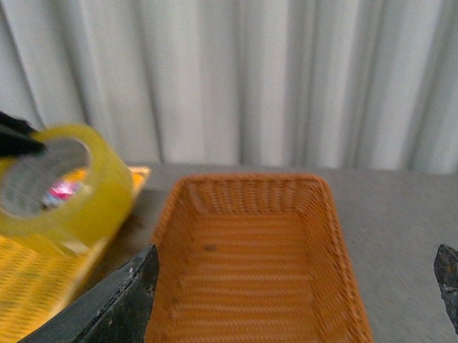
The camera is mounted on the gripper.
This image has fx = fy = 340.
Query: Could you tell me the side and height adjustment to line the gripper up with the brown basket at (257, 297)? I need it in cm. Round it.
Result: left by 1 centimeter, down by 26 centimeters
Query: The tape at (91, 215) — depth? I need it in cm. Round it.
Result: 28 centimeters
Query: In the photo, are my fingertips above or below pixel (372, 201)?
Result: below
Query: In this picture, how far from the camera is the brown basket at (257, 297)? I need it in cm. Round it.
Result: 40 centimeters
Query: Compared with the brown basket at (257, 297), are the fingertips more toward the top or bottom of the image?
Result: top
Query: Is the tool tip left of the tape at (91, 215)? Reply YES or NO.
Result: NO
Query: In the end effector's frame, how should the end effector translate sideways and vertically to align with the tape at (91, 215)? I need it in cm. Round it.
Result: left by 15 centimeters and down by 10 centimeters
